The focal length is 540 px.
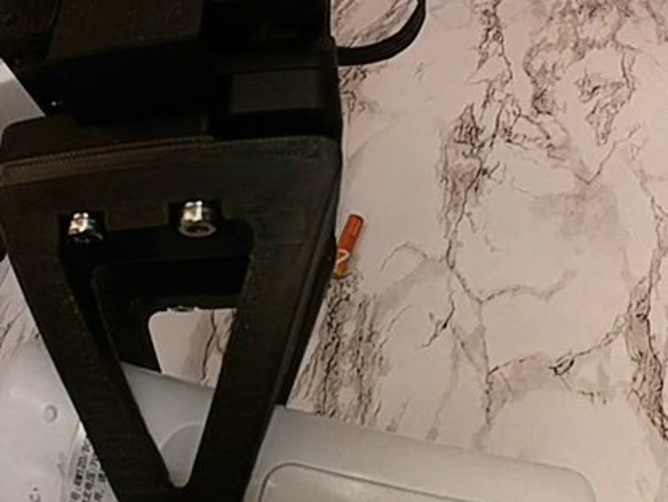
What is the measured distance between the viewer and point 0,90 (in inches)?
4.13

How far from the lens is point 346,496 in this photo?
0.305ft

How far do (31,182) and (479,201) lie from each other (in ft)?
0.906

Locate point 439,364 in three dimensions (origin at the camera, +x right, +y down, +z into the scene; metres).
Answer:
(0.056, 0.059, 0.276)

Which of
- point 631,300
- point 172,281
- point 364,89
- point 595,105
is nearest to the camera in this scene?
point 172,281

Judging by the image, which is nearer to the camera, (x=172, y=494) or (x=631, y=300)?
(x=172, y=494)

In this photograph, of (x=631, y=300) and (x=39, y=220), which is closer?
(x=39, y=220)

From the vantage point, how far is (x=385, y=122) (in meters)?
0.397

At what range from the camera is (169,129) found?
9.0 centimetres

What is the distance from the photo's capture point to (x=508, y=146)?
0.337 metres

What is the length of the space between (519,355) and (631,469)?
82 mm

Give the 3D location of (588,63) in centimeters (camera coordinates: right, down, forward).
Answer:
(18.2, -13.8, 34.7)

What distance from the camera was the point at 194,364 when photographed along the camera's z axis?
1.142ft

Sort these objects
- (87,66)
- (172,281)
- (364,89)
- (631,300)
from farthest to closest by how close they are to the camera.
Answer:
(364,89), (631,300), (172,281), (87,66)

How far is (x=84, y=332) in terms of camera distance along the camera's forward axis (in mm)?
89

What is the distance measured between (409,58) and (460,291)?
0.227 metres

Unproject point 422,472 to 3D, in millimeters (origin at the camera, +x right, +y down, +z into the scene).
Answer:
(17, 42, 97)

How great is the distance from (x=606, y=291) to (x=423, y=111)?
0.193m

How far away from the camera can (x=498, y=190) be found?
321mm

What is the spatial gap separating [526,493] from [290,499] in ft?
0.153

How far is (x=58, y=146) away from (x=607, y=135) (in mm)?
317

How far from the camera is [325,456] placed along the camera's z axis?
97mm

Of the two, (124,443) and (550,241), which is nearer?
(124,443)
